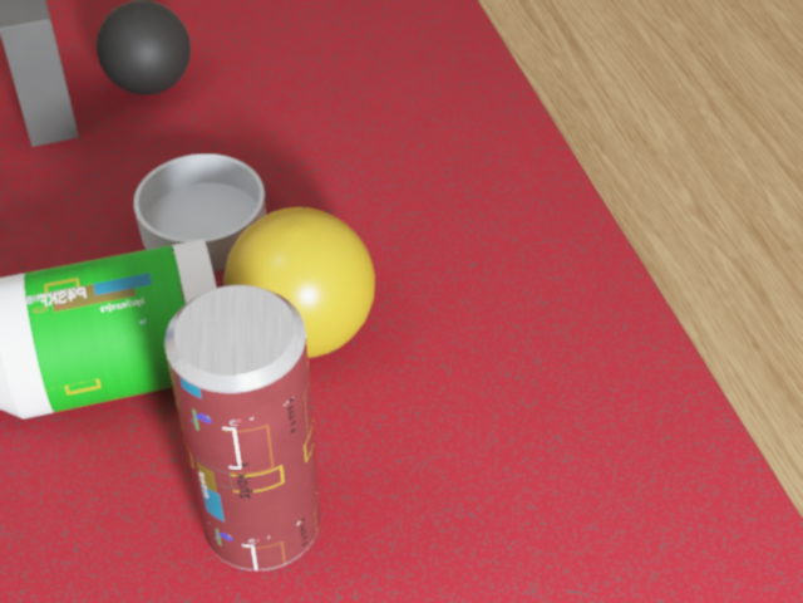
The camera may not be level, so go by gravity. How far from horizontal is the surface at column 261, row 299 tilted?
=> 0 deg
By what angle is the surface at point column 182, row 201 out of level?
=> 0 deg
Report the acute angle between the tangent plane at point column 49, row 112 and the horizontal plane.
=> 90 deg
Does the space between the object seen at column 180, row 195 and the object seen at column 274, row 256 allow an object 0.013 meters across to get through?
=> yep
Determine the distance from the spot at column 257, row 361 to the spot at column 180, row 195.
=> 0.273 meters
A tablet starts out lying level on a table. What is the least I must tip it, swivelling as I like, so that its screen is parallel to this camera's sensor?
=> 42 deg
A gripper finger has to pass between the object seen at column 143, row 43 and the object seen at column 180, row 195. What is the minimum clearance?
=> 0.073 meters
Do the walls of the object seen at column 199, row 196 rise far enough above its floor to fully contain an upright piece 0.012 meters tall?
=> yep
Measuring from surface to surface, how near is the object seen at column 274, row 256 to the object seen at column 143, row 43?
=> 0.166 meters
